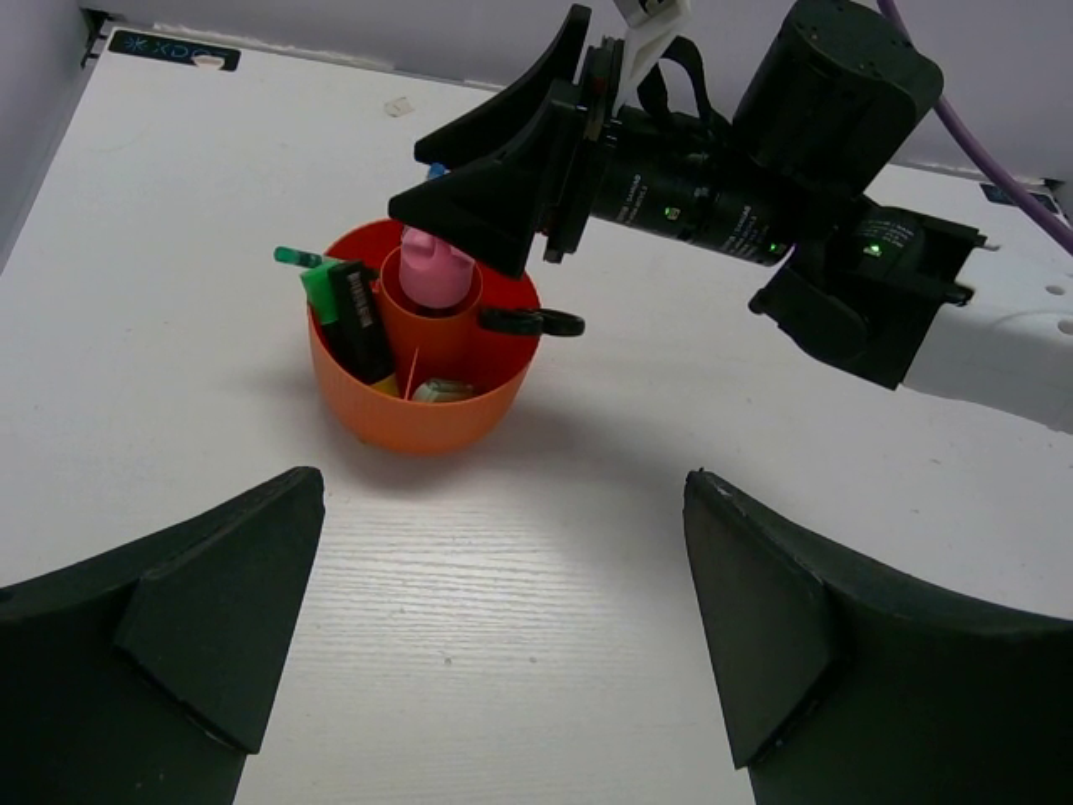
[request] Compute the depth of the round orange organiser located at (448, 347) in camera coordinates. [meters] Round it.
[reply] I'd estimate 0.41 m.
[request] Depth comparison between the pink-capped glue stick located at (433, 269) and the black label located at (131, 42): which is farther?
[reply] My answer is the black label.
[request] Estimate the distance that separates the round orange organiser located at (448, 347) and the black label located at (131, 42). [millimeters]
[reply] The distance is about 488 mm.
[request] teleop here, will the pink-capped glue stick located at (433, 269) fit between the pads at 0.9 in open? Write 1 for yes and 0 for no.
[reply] 0
